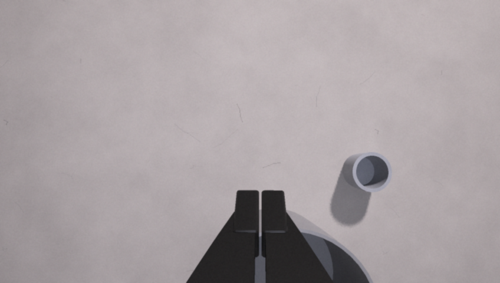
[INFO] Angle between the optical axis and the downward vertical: 4°
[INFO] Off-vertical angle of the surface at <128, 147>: 90°
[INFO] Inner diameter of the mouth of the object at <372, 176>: 2.5 centimeters
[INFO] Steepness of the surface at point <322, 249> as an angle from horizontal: 0°
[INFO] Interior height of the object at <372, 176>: 2.3 centimeters
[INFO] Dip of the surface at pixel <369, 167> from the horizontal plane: 0°
